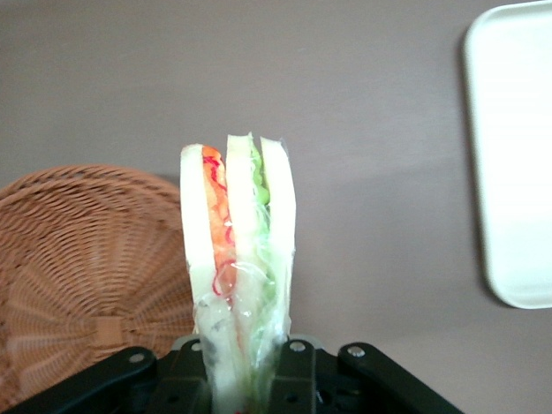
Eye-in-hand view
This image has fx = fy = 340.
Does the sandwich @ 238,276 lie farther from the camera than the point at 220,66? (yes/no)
No.
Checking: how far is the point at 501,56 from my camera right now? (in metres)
0.305 m.
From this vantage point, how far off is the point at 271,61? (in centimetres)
31.9 cm.
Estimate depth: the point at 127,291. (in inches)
12.1 in.
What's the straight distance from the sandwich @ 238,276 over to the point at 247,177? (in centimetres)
4.5 cm.
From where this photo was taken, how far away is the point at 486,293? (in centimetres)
30.8 cm.
